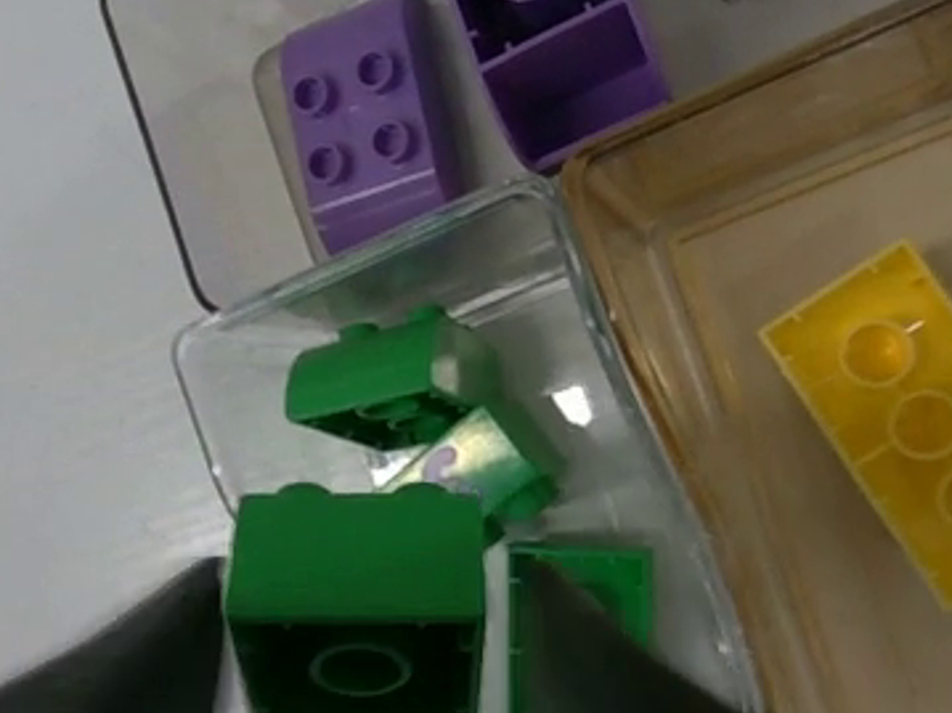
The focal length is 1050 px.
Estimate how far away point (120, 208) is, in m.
0.279
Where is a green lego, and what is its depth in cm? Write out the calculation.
Position in the image: (354, 608)
Edges: (226, 610), (483, 610)
Size in pixels = 483 − 226 = 257 px
Real size ≈ 3.2 cm
Distance from the camera = focal length × real size ÷ size in pixels = 1050 × 3.2 ÷ 257 = 13.1 cm
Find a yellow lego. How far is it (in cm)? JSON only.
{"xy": [918, 409], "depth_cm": 19.2}
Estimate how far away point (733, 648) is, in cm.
18.9
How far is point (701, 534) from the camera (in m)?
0.187
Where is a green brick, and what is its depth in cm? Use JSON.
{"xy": [613, 573], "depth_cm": 22.5}
